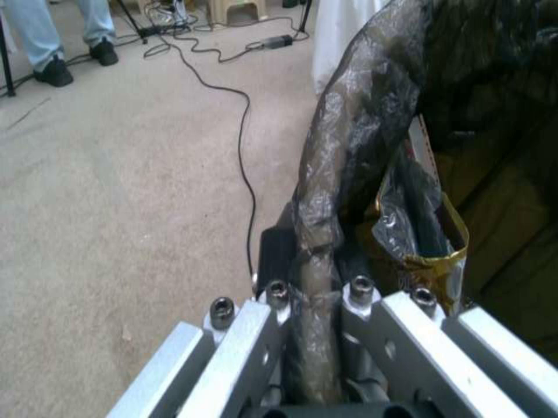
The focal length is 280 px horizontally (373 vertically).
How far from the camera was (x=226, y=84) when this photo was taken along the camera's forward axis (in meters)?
1.232

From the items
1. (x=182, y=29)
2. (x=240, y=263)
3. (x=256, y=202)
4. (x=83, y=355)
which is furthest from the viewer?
(x=182, y=29)

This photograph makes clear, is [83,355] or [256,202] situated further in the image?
[256,202]

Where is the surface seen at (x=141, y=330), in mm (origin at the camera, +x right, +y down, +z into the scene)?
(-253, 164, 527)

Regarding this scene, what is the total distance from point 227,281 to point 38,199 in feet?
1.960

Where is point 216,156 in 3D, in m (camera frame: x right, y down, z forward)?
(-0.191, -0.129, 0.885)

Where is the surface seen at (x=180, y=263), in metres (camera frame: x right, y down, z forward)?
(-0.214, 0.085, 0.625)

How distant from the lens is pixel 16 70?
135.1 centimetres

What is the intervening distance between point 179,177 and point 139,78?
2.299 ft

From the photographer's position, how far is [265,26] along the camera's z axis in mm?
1757

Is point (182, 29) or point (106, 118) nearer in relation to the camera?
point (106, 118)

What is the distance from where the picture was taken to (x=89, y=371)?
0.477m

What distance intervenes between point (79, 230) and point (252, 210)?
427mm

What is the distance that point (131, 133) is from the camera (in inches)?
38.97

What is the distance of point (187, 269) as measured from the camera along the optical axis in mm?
614

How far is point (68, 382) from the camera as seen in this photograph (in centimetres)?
46.5

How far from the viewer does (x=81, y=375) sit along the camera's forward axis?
0.473 meters

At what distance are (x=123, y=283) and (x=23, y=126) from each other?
32.09 inches

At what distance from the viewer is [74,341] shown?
1.686ft

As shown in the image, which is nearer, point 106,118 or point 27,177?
point 27,177

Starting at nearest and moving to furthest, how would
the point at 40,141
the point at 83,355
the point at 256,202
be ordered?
the point at 83,355
the point at 256,202
the point at 40,141

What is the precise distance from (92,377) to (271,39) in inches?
57.13

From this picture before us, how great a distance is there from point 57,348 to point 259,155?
0.596 m
